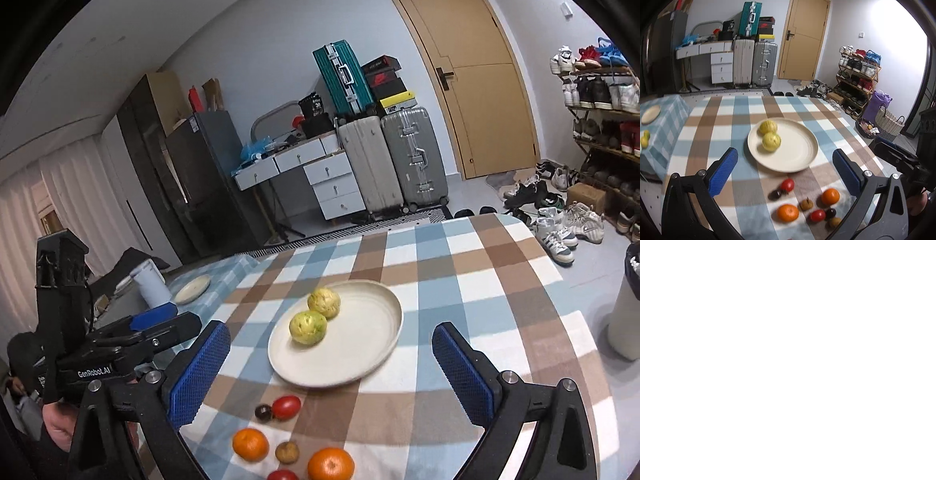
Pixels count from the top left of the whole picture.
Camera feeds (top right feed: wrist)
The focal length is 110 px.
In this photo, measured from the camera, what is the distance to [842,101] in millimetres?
1626

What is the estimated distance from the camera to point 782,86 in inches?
81.25

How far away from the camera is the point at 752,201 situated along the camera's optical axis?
180 millimetres

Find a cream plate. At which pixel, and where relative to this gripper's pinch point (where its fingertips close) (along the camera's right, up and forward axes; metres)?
(803, 148), offset (0.054, -0.063, 0.198)

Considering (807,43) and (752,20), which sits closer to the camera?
(752,20)

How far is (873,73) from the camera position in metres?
1.115

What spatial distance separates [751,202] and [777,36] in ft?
7.793

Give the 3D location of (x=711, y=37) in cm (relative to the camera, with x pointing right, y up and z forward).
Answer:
(-121.6, 128.9, 123.2)

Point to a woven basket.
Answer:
(888,124)

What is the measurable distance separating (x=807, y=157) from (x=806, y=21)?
8.476 feet

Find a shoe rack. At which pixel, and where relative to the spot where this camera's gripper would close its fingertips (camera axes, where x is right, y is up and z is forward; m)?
[858, 74], offset (1.148, 0.680, 1.291)

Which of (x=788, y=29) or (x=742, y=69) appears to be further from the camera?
(x=788, y=29)

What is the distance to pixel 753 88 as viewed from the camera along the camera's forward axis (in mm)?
1753

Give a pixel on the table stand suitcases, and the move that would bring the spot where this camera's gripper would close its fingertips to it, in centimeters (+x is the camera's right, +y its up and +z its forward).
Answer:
(764, 64), offset (-31.6, 80.7, 146.8)

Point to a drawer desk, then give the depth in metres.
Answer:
(721,64), 1.379 metres

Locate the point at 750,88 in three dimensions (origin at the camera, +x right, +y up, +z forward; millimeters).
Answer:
(-553, 434, 1731)

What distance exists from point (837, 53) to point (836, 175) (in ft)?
7.829

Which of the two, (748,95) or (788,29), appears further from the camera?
(788,29)

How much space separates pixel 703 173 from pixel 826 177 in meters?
0.286

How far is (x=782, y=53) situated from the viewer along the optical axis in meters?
2.088

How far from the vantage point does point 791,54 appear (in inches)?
84.75

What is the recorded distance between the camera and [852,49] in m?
1.336
